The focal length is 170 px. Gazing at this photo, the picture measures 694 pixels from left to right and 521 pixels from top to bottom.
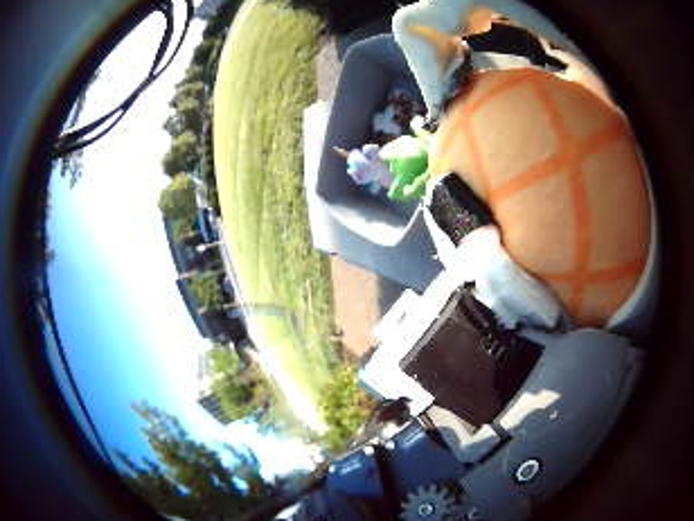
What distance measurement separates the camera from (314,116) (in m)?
0.498

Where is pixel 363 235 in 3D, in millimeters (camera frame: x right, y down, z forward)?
(31, -45, 306)

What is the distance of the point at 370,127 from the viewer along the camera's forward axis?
1.096ft

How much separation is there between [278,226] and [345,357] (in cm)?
208.4

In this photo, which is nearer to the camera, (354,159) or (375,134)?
(354,159)

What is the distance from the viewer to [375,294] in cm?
136.9

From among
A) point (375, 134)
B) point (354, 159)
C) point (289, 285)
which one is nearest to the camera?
point (354, 159)

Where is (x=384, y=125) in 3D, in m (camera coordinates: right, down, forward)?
(0.078, -0.283, 0.294)

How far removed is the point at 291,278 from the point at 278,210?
104.6 cm

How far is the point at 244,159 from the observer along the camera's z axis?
8.661 ft

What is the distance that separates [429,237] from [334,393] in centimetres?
212.7

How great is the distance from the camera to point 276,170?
192.4cm

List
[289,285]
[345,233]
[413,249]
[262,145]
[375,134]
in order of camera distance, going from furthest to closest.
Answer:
1. [289,285]
2. [262,145]
3. [345,233]
4. [413,249]
5. [375,134]

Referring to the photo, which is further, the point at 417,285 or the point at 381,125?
the point at 417,285

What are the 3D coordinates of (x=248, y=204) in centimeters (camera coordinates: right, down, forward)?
(-201.2, -115.4, 312.2)

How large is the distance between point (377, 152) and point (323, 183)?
0.138 meters

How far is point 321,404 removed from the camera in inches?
62.92

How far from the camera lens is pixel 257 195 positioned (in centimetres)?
267.1

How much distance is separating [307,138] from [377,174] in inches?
17.25

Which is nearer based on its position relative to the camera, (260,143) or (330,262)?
(330,262)

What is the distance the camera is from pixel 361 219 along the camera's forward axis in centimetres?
34.7

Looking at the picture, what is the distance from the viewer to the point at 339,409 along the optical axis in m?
1.533

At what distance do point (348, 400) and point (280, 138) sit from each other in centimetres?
310.2
